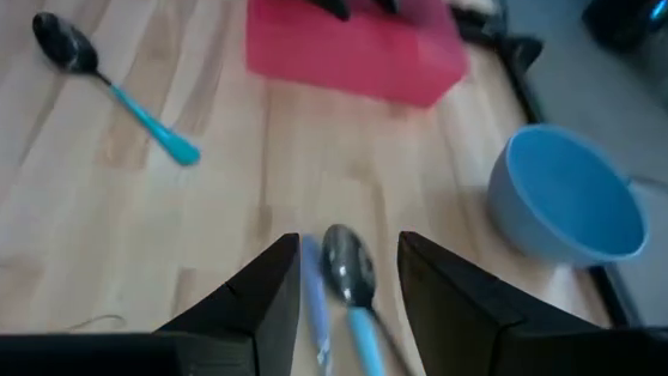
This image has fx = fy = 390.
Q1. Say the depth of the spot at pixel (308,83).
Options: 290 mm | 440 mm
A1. 440 mm

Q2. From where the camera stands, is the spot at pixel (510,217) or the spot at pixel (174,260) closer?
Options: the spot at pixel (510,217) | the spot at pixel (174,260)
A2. the spot at pixel (174,260)

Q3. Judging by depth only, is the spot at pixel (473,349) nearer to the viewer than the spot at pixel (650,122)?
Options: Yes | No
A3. Yes

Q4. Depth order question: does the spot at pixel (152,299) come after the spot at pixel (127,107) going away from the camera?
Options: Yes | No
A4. No

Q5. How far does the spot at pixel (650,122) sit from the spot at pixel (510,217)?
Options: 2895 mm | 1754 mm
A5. 2895 mm

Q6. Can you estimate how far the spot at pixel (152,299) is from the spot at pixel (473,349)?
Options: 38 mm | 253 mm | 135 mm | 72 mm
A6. 253 mm

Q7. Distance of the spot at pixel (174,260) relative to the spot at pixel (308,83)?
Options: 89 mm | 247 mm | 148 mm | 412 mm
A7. 247 mm

